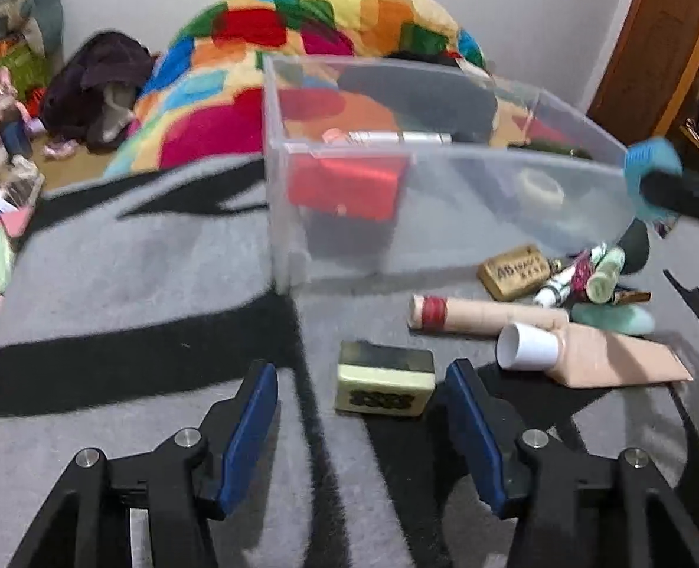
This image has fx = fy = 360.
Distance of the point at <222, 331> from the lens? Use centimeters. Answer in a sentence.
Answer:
The range from the camera to the point at <222, 331> is 15.1 cm.
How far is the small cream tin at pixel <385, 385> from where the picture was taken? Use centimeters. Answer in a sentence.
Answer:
Looking through the camera, the small cream tin at pixel <385, 385> is about 11.8 cm away.
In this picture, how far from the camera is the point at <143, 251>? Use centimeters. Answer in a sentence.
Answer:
The camera is separated from the point at <143, 251> by 17.1 cm.
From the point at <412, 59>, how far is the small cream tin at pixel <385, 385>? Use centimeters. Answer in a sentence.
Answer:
A straight line from the point at <412, 59> to the small cream tin at pixel <385, 385> would be 75.6 cm long.
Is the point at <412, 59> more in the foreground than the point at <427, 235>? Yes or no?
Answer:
no
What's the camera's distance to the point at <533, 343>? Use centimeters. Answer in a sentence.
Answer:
From where the picture was taken, the point at <533, 343> is about 14.0 cm away.
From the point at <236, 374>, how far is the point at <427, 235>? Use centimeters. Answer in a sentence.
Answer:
The distance from the point at <236, 374> to the point at <427, 235> is 10.8 cm.
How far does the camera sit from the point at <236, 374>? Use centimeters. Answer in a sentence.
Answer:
The point at <236, 374> lies at roughly 13.9 cm from the camera.
